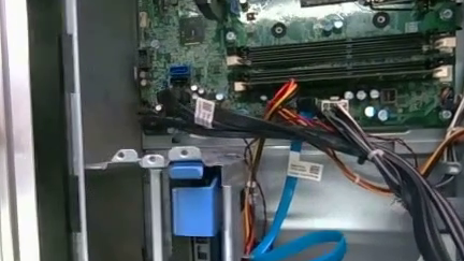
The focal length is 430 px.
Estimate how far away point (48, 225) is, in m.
0.23
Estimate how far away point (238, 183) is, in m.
0.28
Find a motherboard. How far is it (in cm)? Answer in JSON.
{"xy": [328, 0], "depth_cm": 32.6}
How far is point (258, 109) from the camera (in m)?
0.35
